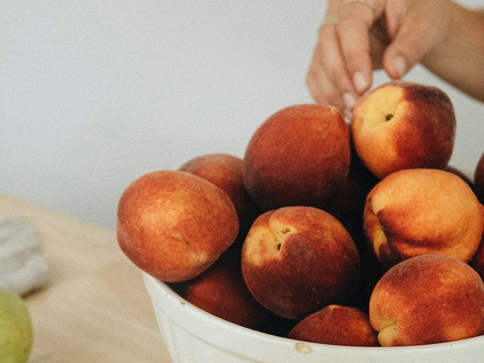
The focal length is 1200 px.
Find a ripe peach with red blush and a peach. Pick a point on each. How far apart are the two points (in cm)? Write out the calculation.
Ripe peach with red blush: pixel (175, 223), depth: about 72.0 cm
Peach: pixel (423, 216), depth: about 71.8 cm
Offset across the image: about 14.8 cm
Depth offset = 72.0 - 71.8 = 0.2 cm
Distance = sqrt(offset across the image^2 + depth offset^2) = sqrt(14.8^2 + 0.2^2) = 14.8 cm
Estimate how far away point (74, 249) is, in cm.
101.1
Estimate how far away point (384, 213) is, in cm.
72.5
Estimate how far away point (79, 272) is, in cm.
97.5
